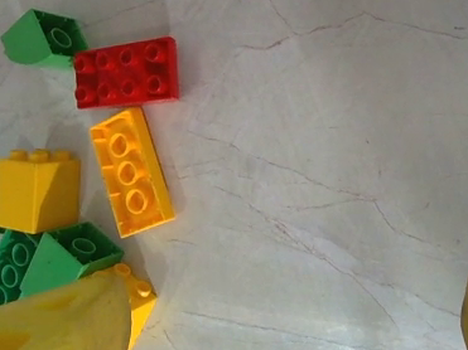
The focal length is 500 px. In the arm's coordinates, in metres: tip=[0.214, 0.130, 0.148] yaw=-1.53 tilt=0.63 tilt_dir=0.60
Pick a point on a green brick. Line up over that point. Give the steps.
Green brick: pixel (78, 251)
Spot straight below the gripper: (406, 210)
Gap right in the picture ≈ -0.172 m
Gap up in the picture ≈ -0.026 m
Picture right, in the arm's axes = (cos(yaw), sin(yaw)) = (cos(-1.53), sin(-1.53)) = (0.041, -0.999)
Picture up, in the arm's axes = (-sin(yaw), cos(yaw)) = (0.999, 0.041)
Move = gap right × picture right + gap up × picture up = -0.172 × (0.041, -0.999) + (-0.026) × (0.999, 0.041) = (-0.033, 0.171) m
New position = tip + move = (0.214, 0.130) + (-0.033, 0.171) = (0.181, 0.301) m
Length of the move = √((-0.033)² + 0.171²) = 0.174 m
Already lined up (within 0.02 m)? 0.174 ≥ 0.02, so no
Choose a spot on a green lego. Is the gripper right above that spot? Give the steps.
Green lego: pixel (44, 38)
Spot straight below the gripper: (406, 210)
Gap right in the picture ≈ -0.184 m
Gap up in the picture ≈ 0.090 m
Picture right, in the arm's axes = (cos(yaw), sin(yaw)) = (cos(-1.53), sin(-1.53)) = (0.041, -0.999)
Picture up, in the arm's axes = (-sin(yaw), cos(yaw)) = (0.999, 0.041)
Move = gap right × picture right + gap up × picture up = -0.184 × (0.041, -0.999) + 0.090 × (0.999, 0.041) = (0.082, 0.188) m
New position = tip + move = (0.214, 0.130) + (0.082, 0.188) = (0.296, 0.318) m
Length of the move = √(0.082² + 0.188²) = 0.205 m
Lined up (within 0.02 m)? 0.205 ≥ 0.02, so no
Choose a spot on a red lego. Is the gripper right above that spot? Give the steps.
Red lego: pixel (125, 74)
Spot straight below the gripper: (406, 210)
Gap right in the picture ≈ -0.139 m
Gap up in the picture ≈ 0.068 m
Picture right, in the arm's axes = (cos(yaw), sin(yaw)) = (cos(-1.53), sin(-1.53)) = (0.041, -0.999)
Picture up, in the arm's axes = (-sin(yaw), cos(yaw)) = (0.999, 0.041)
Move = gap right × picture right + gap up × picture up = -0.139 × (0.041, -0.999) + 0.068 × (0.999, 0.041) = (0.062, 0.142) m
New position = tip + move = (0.214, 0.130) + (0.062, 0.142) = (0.276, 0.272) m
Length of the move = √(0.062² + 0.142²) = 0.155 m
Lined up (within 0.02 m)? 0.155 ≥ 0.02, so no
